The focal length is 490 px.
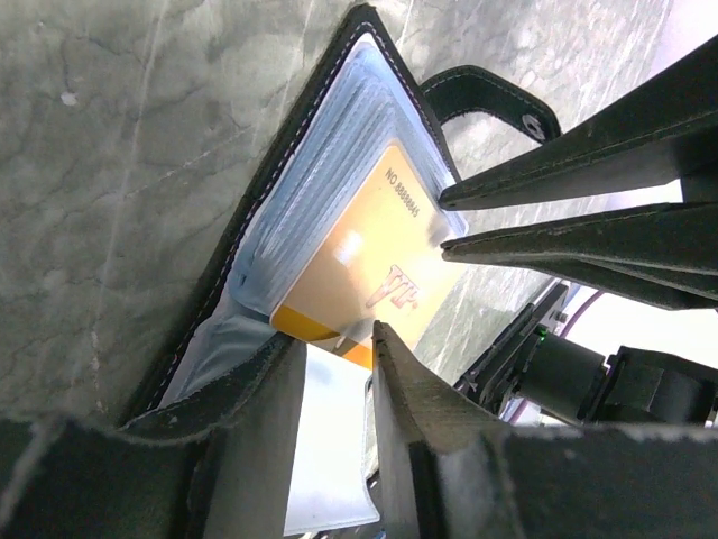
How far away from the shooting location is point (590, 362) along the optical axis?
0.39 metres

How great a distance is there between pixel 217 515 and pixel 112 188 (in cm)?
6.2

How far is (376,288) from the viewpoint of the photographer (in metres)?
0.14

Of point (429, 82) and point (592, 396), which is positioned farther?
point (592, 396)

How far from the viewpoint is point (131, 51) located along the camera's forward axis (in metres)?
0.09

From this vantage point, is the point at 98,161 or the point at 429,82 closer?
the point at 98,161

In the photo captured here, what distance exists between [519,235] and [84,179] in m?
0.10

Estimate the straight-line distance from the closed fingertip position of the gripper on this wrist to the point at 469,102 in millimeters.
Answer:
88

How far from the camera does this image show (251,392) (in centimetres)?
8.8

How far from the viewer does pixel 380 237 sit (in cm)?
13.1

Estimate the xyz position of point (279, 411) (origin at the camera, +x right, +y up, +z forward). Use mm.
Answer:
(-18, -32, 111)

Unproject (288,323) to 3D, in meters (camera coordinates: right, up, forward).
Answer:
(-0.017, -0.013, 0.120)

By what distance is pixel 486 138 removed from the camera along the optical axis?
220 mm

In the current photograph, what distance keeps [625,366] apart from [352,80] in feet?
1.15

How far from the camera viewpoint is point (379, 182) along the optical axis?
0.392 feet

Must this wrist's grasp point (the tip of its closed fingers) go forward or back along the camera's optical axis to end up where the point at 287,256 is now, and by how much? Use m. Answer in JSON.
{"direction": "back", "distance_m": 0.034}

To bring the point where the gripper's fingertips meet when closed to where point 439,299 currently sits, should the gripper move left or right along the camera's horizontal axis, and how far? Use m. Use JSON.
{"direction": "right", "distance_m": 0.036}

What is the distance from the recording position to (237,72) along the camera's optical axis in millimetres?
104

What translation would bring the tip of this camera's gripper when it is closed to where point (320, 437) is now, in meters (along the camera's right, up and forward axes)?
(-0.007, -0.043, 0.026)

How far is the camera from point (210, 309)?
4.66 inches

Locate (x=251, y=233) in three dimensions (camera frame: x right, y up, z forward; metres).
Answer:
(-0.026, 0.009, 0.120)

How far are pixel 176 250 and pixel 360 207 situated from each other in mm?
44

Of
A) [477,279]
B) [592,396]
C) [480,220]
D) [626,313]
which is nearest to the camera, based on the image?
[480,220]

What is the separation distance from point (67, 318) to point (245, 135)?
0.05 metres

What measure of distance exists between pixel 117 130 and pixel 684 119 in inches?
4.58

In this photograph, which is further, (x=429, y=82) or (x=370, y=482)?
(x=370, y=482)

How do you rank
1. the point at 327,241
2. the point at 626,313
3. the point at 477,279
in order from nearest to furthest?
the point at 327,241 < the point at 477,279 < the point at 626,313
